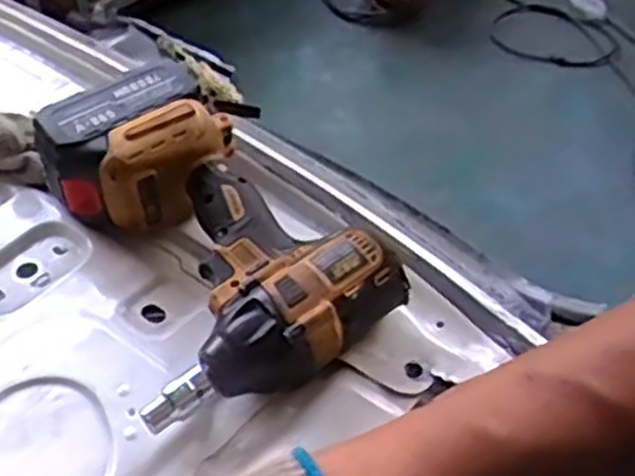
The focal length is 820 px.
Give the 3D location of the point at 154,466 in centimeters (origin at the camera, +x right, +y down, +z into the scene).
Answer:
(-8.6, 12.2, 43.7)

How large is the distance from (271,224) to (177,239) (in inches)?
3.33

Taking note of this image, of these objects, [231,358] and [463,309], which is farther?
[463,309]

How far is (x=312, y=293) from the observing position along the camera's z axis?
1.482ft

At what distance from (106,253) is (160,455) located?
0.17m

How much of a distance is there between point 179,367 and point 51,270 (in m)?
0.13

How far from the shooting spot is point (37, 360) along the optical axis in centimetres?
48.9

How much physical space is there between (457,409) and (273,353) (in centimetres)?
19.5

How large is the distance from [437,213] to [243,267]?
232.4 cm

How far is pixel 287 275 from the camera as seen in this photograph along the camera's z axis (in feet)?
1.51

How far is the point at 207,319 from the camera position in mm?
496

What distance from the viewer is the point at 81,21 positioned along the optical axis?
2.67m

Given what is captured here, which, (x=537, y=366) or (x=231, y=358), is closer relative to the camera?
(x=537, y=366)

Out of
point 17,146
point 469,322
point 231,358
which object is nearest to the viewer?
point 231,358

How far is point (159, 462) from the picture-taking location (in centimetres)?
43.9

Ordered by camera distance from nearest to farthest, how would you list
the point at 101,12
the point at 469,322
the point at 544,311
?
the point at 469,322 < the point at 544,311 < the point at 101,12

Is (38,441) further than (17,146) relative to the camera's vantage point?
No

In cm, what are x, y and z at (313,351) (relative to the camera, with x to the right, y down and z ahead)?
(-0.2, 6.2, 44.8)

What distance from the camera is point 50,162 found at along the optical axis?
0.53 m

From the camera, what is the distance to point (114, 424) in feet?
1.49

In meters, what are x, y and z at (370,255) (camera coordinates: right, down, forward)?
(0.031, 0.010, 0.473)

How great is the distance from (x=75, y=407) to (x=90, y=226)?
14.7cm

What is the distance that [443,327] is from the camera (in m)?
0.51
